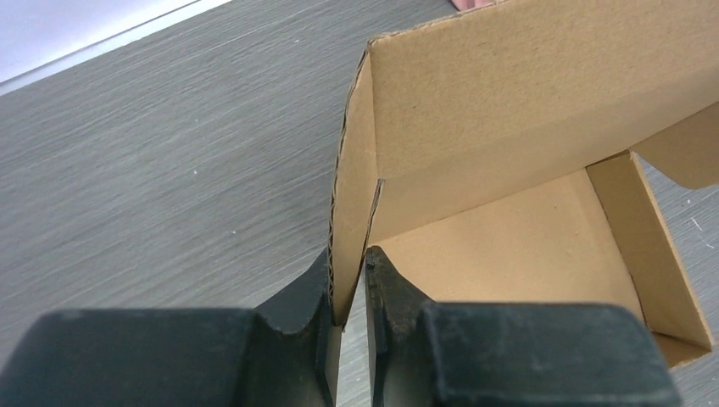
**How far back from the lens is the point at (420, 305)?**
83 mm

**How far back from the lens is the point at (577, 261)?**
368 mm

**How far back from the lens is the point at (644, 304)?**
362 mm

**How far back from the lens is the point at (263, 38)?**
386 mm

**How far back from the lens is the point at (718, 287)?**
382 mm

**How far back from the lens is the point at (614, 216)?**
361 mm

